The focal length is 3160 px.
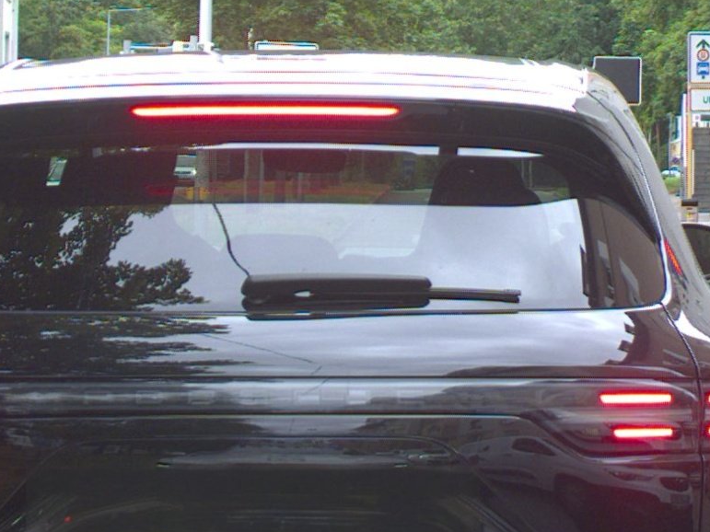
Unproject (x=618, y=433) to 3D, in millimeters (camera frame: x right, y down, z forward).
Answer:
(414, 262, 4961)

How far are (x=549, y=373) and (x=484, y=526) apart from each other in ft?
0.95

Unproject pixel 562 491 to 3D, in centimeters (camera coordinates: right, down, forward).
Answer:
(33, 35, 500)

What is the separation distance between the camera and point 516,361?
5.00 metres

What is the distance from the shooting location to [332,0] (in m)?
63.1

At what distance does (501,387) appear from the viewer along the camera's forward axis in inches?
194

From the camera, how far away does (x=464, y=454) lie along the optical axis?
4.93m

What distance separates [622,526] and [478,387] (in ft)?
1.01

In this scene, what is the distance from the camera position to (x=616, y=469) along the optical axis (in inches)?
197

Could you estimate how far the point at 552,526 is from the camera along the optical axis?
15.8 feet

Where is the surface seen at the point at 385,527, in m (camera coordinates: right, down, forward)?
(0.05, 0.40, 4.88)

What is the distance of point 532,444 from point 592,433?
6.5 inches

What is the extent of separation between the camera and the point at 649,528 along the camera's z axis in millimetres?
4891

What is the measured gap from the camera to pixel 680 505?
16.2ft

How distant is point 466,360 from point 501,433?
0.42ft

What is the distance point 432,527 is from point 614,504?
34 centimetres

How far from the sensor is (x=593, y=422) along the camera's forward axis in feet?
16.3
